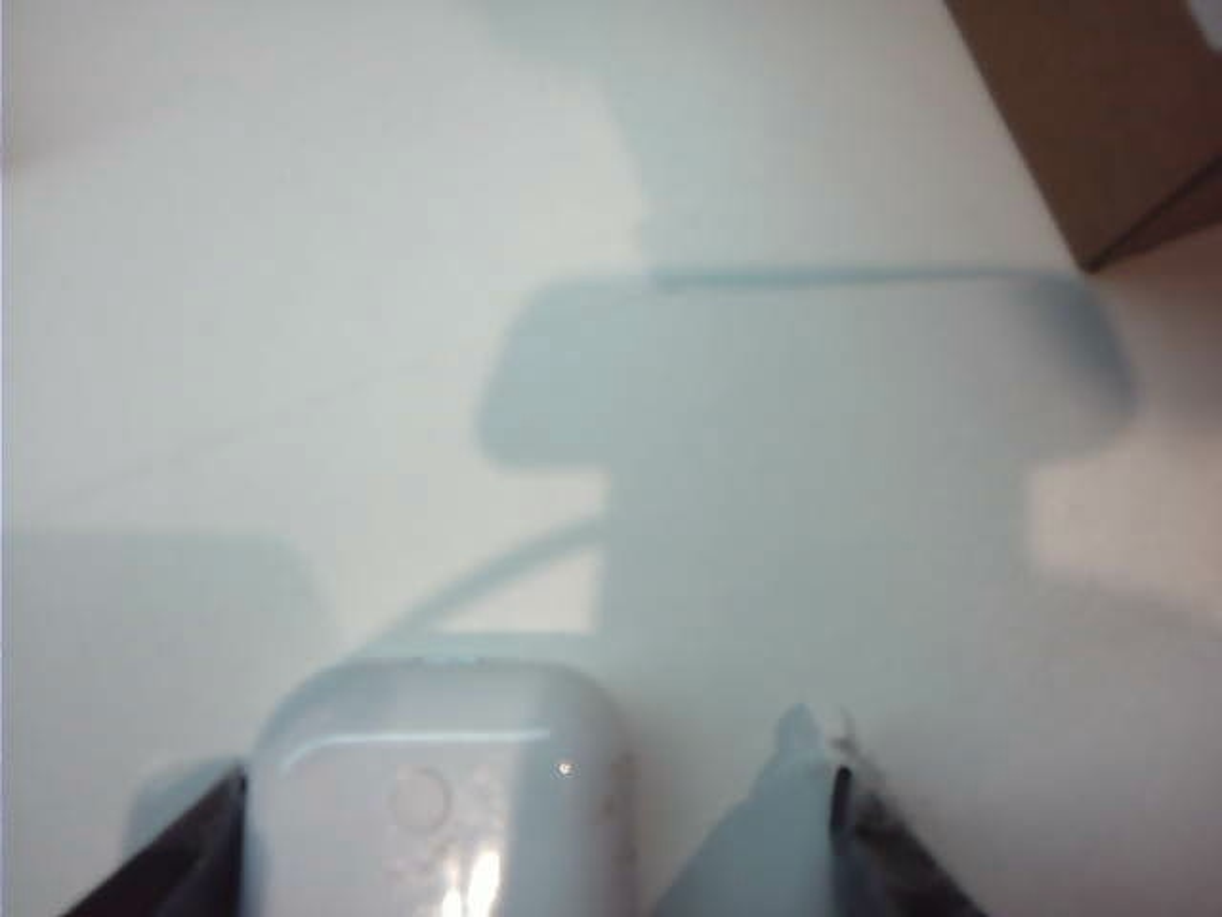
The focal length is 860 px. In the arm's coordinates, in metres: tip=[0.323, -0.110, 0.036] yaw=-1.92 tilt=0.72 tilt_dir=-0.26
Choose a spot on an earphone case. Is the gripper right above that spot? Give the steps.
Earphone case: at (440, 795)
Spot straight below the gripper: (542, 808)
Gap right in the image ≈ -0.009 m
Gap up in the image ≈ 0.003 m
Image right, in the arm's axes = (cos(yaw), sin(yaw)) = (cos(-1.92), sin(-1.92)) = (-0.342, -0.940)
Image up, in the arm's axes = (-sin(yaw), cos(yaw)) = (0.940, -0.342)
Move = gap right * image right + gap up * image up = -0.009 * (-0.342, -0.940) + 0.003 * (0.940, -0.342) = (0.006, 0.007) m
New position = tip + move = (0.323, -0.110) + (0.006, 0.007) = (0.329, -0.103) m
Length of the move = sqrt(0.006^2 + 0.007^2) = 0.009 m
Lined up (within 0.02 m)? 0.009 < 0.02, so yes
